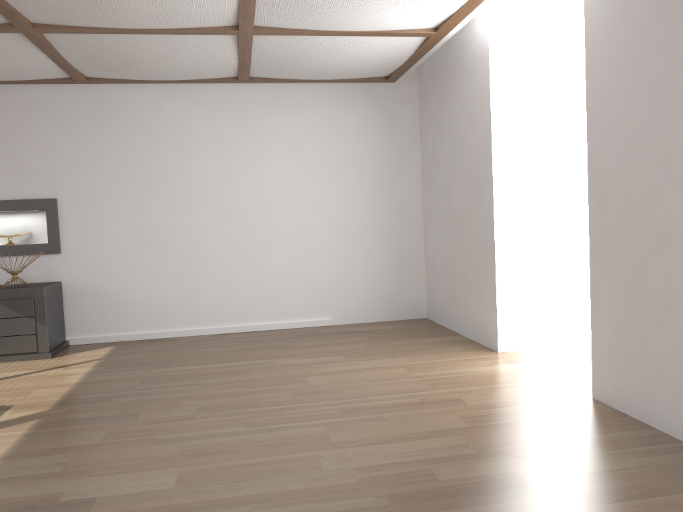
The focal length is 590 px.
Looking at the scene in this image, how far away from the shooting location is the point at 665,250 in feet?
8.71

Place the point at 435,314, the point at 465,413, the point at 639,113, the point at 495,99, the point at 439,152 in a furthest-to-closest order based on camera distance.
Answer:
the point at 435,314, the point at 439,152, the point at 495,99, the point at 465,413, the point at 639,113

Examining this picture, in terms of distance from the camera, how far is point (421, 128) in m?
5.95

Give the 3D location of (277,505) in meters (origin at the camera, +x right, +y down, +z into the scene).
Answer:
(-0.24, 0.92, 2.19)

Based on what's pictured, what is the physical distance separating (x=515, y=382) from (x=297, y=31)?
274 centimetres

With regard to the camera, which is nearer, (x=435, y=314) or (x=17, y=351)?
(x=17, y=351)

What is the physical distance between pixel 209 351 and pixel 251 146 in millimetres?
2023

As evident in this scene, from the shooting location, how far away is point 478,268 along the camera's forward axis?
4.73 metres

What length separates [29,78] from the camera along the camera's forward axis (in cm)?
500

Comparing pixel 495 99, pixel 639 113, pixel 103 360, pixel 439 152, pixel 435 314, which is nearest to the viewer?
pixel 639 113

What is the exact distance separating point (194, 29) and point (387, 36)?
1363mm

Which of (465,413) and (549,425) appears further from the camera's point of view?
(465,413)

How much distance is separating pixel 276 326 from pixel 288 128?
1948 millimetres

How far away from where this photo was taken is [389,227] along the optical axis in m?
6.01

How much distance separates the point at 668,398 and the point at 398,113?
400 cm

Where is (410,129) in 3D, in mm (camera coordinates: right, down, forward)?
(700, -1282, 6001)

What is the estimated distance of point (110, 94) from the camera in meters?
5.49

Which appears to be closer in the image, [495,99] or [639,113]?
[639,113]

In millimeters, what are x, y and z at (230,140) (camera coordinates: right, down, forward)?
(-1069, -1114, 5692)

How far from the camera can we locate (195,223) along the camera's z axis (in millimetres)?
5677

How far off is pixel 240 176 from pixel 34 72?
192cm

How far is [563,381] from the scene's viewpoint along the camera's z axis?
11.9 ft

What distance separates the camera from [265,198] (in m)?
5.78
